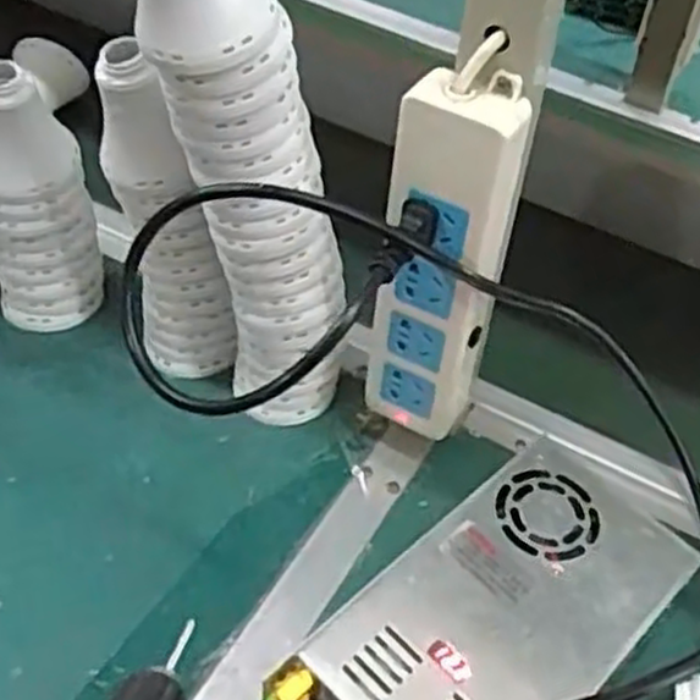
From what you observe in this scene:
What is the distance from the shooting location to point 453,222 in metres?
0.465

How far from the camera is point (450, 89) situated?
43.3cm

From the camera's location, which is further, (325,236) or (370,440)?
(370,440)

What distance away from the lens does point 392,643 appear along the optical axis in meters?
0.475

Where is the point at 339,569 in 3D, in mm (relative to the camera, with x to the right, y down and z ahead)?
(-5, 123, 556)

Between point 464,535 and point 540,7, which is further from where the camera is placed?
point 464,535

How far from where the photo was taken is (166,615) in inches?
20.89

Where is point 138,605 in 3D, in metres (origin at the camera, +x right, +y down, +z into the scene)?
(-0.110, 0.133, 0.534)

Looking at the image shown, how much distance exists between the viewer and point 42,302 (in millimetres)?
659

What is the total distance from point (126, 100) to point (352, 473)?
261 millimetres

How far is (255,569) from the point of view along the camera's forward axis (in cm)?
55.1

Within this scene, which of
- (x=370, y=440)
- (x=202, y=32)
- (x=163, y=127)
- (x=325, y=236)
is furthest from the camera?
(x=370, y=440)

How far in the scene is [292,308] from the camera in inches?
21.82

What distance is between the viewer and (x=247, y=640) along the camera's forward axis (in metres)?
0.523

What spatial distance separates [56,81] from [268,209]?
44.5 centimetres

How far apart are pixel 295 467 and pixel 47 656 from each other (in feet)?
0.553

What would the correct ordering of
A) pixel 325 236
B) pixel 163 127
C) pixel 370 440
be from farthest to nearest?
1. pixel 370 440
2. pixel 325 236
3. pixel 163 127

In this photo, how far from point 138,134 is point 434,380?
211 millimetres

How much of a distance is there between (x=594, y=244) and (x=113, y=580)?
1.421ft

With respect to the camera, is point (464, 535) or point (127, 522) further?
point (127, 522)

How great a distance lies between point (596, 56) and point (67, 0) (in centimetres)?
61.6

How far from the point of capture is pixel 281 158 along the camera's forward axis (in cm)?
48.7

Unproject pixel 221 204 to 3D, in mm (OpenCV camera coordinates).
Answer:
(-68, -78, 506)
